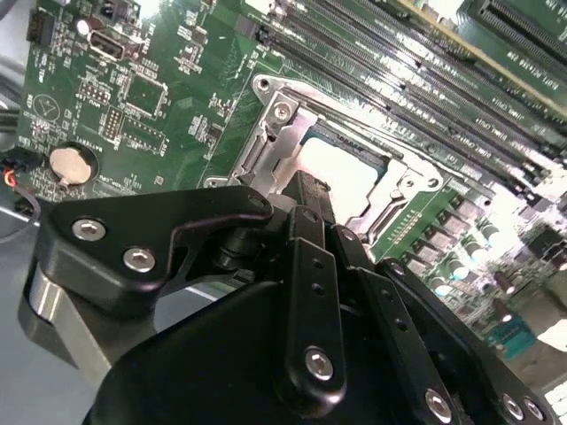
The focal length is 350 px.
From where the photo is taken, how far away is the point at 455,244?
7.63 inches

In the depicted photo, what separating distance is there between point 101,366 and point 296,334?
35mm

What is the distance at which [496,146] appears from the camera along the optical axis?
0.162 metres

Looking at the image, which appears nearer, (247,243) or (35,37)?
(247,243)

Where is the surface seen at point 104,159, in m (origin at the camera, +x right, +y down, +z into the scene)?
(-0.090, -0.026, 0.177)

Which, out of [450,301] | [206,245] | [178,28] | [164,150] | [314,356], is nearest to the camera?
[314,356]

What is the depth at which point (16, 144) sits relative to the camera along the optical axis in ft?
0.574

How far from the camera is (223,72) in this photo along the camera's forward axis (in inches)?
6.06

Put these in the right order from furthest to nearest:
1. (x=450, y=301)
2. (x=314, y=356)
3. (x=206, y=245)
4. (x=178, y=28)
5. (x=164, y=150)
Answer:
(x=450, y=301)
(x=164, y=150)
(x=178, y=28)
(x=206, y=245)
(x=314, y=356)

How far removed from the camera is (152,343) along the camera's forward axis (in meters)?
0.061

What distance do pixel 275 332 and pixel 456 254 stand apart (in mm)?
159

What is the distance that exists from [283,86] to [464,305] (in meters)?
0.171

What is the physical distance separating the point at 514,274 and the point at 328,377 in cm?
18.9

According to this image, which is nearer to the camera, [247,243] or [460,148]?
[247,243]

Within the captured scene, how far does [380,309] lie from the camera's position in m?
0.087

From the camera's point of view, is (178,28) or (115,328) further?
(178,28)

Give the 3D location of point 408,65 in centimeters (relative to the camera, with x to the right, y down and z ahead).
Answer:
(5.4, -6.2, 14.7)

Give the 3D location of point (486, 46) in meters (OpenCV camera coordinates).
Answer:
(0.085, -0.068, 0.144)

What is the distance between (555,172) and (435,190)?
50 millimetres

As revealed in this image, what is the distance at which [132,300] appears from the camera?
6.6cm

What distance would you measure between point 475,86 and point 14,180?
21.5 cm

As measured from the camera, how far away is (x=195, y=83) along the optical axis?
0.157 metres

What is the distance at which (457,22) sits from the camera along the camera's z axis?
0.140 m
